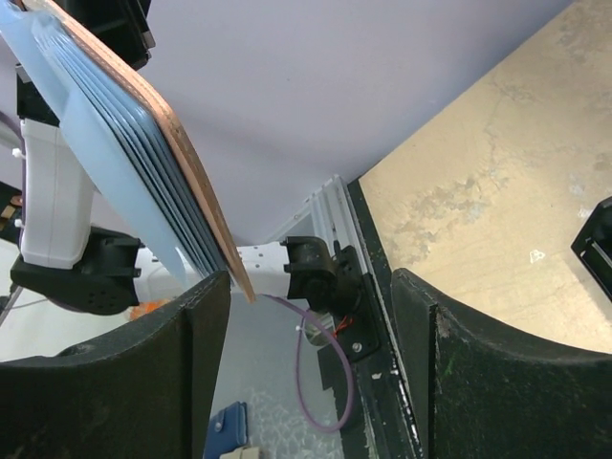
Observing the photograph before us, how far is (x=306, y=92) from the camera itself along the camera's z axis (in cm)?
65.7

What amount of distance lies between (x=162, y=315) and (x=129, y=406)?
31 mm

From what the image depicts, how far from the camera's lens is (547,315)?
398 mm

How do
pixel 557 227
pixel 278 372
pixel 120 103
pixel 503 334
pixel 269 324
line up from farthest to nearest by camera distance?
pixel 269 324 > pixel 278 372 > pixel 557 227 > pixel 120 103 > pixel 503 334

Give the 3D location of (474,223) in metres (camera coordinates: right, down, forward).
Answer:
(0.224, -0.016, 0.515)

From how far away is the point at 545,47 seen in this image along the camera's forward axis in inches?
22.15

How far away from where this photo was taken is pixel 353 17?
0.58 meters

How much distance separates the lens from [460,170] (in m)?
0.57

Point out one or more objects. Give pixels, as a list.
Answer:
- holder (186, 163)

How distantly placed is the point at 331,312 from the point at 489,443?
1.705ft

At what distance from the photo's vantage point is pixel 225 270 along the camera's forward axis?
14.3cm

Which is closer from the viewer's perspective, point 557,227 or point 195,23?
point 557,227

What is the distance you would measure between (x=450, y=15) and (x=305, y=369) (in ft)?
2.01

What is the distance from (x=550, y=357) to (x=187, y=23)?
64.2cm

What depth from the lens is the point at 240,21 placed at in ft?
1.85

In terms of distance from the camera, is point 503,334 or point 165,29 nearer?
point 503,334

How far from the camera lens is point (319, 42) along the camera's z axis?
600mm

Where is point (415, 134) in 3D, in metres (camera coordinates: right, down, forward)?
(0.190, -0.184, 0.689)
